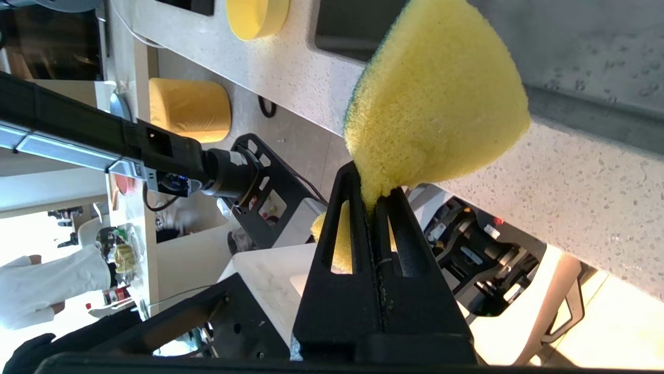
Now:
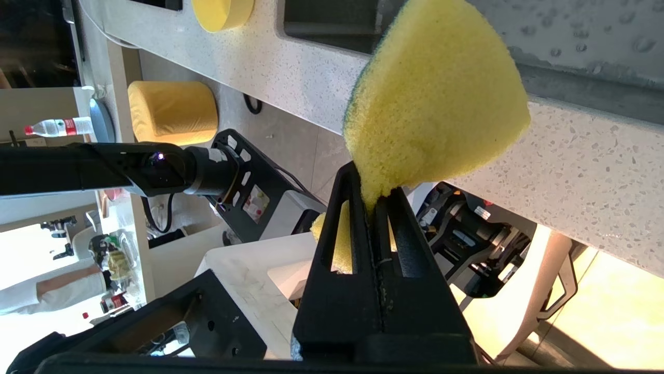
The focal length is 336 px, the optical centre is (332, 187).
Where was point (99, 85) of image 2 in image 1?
[121, 81]
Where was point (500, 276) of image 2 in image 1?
[505, 296]
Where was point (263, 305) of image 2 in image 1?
[287, 312]
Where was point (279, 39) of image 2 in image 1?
[309, 51]
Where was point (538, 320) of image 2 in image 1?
[542, 344]
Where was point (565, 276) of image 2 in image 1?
[572, 301]
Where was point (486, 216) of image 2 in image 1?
[496, 235]
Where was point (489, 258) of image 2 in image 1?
[495, 278]
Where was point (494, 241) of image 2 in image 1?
[501, 260]
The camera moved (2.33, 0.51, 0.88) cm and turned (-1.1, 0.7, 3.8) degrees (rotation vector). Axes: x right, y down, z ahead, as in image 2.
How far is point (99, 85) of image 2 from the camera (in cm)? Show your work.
Same point in image 1: (121, 81)
Lens distortion: small
With the camera's turn undone = (121, 81) rotated by (1.1, -0.7, -3.8) degrees = (107, 88)
Shift in x = 107 - 99 = 8 px, too small to triangulate
Depth ~ 115.5 cm
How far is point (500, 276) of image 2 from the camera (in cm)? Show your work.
Same point in image 1: (505, 296)
Lens distortion: small
With the camera's turn undone = (505, 296) rotated by (1.1, -0.7, -3.8) degrees = (505, 277)
Shift in x = 505 - 500 = 5 px, too small to triangulate
Depth ~ 102.2 cm
